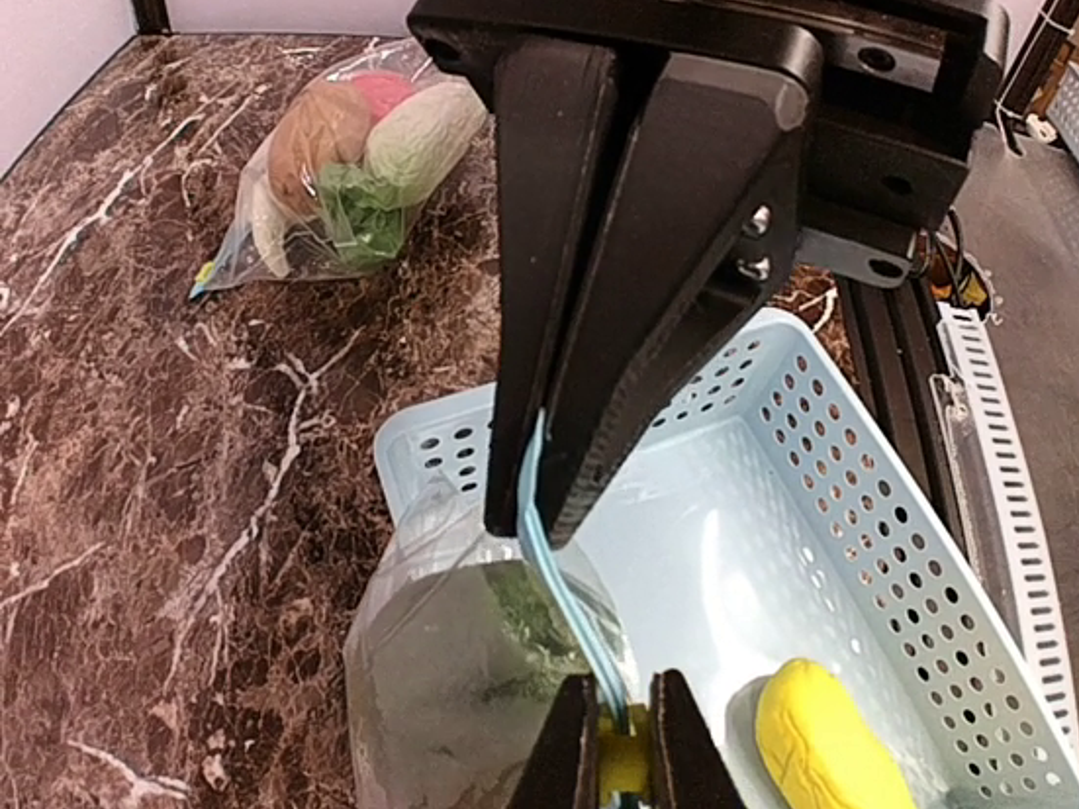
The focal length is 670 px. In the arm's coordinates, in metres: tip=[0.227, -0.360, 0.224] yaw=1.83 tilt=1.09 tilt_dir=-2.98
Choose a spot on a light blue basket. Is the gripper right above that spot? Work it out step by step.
Light blue basket: pixel (764, 535)
Where the gripper would land: (626, 699)
Error right in the picture ≈ 0.111 m
Error up in the picture ≈ 0.114 m
Picture right, in the arm's axes = (cos(yaw), sin(yaw)) = (cos(1.83), sin(1.83)) = (-0.256, 0.967)
Picture up, in the arm's axes = (-sin(yaw), cos(yaw)) = (-0.967, -0.256)
Move = error right × picture right + error up × picture up = 0.111 × (-0.256, 0.967) + 0.114 × (-0.967, -0.256) = (-0.139, 0.078) m
Goal = tip + move = (0.227, -0.360) + (-0.139, 0.078) = (0.088, -0.282) m
Distance to move = √((-0.139)² + 0.078²) = 0.159 m
Lined up (within 0.02 m)? 0.159 ≥ 0.02, so no
